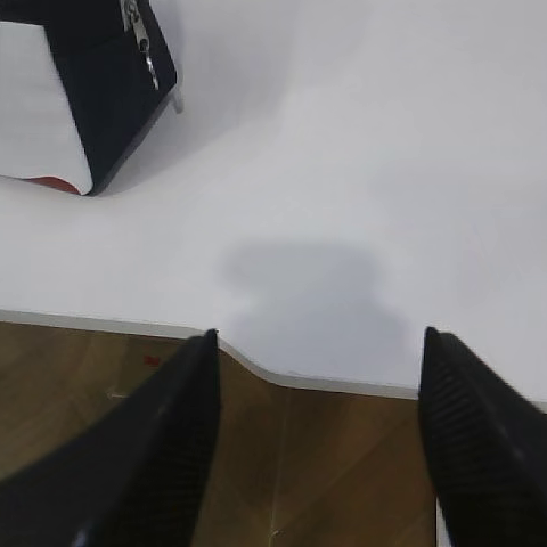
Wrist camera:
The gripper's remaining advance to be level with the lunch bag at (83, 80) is 25.8 cm.
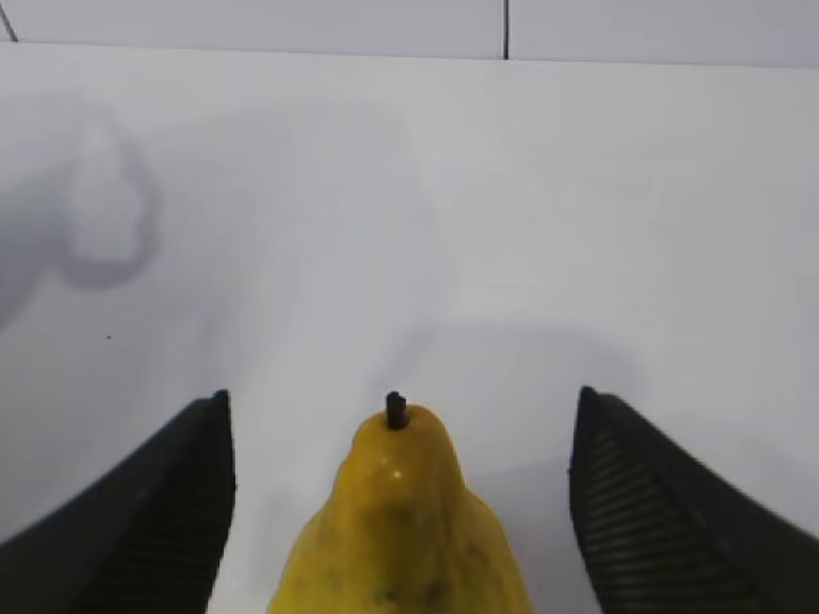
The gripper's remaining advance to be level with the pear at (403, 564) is 1.2 cm.
